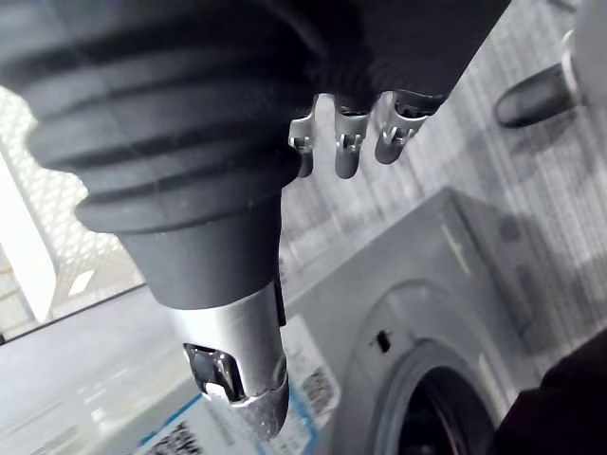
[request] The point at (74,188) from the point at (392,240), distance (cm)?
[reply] Around 40.3cm.
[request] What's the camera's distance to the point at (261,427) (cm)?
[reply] About 8.1cm from the camera.
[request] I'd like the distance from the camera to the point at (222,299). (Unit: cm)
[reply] About 6.4cm from the camera.
